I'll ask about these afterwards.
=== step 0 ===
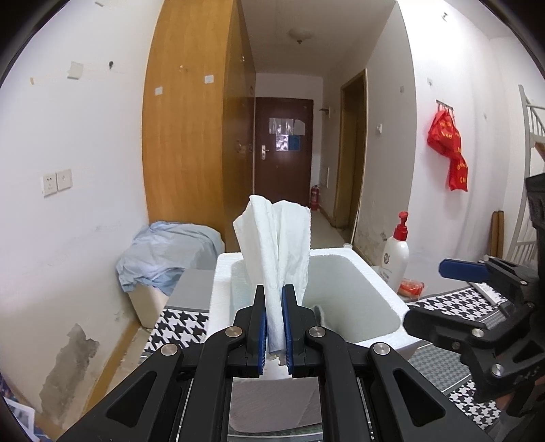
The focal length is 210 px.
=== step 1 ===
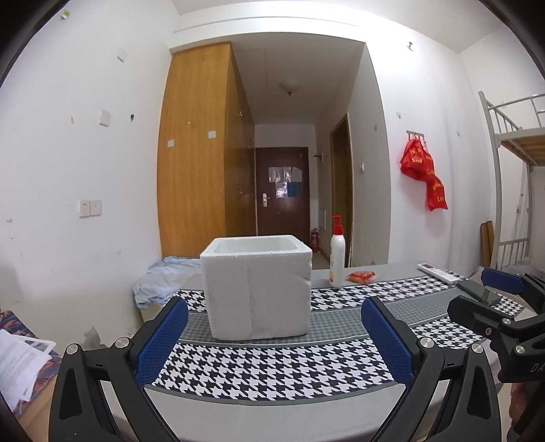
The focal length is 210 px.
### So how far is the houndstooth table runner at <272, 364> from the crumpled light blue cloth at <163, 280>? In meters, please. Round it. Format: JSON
{"answer_m": 1.2}

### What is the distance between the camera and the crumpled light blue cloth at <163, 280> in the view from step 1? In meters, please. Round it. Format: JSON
{"answer_m": 1.2}

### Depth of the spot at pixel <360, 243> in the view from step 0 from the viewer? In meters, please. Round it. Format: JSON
{"answer_m": 2.1}

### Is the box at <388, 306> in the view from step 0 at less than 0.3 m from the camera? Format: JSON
{"answer": true}

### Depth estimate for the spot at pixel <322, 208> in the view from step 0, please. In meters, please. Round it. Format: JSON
{"answer_m": 3.5}

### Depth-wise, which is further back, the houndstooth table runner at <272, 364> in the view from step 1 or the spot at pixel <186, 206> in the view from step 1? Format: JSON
{"answer": "spot at pixel <186, 206> in the view from step 1"}

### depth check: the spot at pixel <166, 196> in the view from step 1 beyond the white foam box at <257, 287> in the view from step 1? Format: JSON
{"answer": true}

